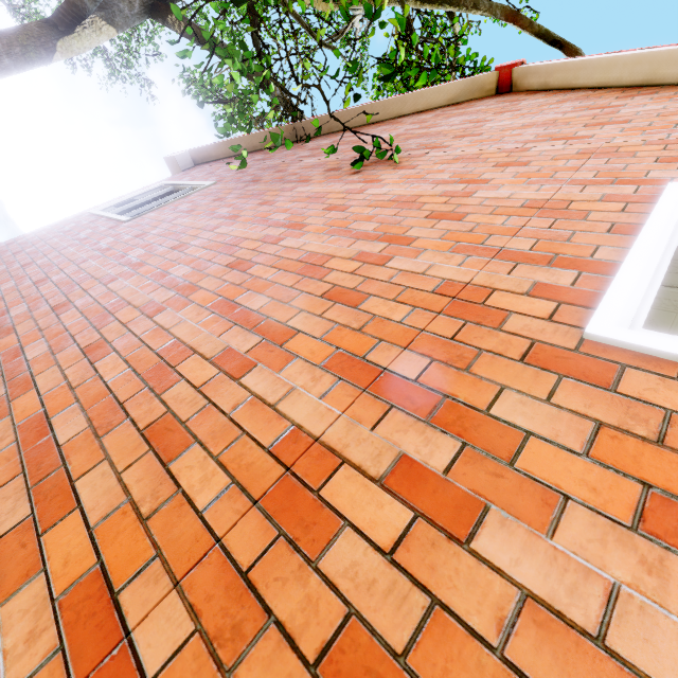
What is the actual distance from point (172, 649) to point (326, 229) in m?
2.33

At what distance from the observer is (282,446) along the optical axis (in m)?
1.10

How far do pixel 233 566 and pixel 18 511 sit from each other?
0.87 m

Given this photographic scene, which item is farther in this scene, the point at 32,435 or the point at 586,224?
the point at 586,224

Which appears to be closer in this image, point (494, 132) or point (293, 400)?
point (293, 400)

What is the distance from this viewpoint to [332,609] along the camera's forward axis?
0.74 m

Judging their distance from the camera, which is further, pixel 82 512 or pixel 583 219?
pixel 583 219

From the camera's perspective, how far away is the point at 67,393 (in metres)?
1.63

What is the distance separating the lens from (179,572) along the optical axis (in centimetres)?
87

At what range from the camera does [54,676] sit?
0.76 m

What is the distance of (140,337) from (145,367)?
1.08 feet

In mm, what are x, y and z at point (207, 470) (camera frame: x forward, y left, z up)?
(1096, 426, -426)

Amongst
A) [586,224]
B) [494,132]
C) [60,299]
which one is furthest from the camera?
[494,132]

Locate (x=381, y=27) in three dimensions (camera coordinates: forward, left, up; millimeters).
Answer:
(3492, -442, 3214)

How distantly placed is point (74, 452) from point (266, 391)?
77 centimetres

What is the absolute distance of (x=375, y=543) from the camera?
2.68 ft

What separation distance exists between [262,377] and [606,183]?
7.50 feet

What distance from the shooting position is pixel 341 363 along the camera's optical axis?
1.34 metres

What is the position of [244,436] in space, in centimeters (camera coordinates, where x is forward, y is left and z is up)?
(117, 33, -34)

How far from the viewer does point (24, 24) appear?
5.61 m

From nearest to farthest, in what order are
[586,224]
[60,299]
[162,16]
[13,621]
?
1. [13,621]
2. [586,224]
3. [60,299]
4. [162,16]

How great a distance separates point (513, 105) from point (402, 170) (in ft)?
7.92

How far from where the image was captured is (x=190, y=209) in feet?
13.4
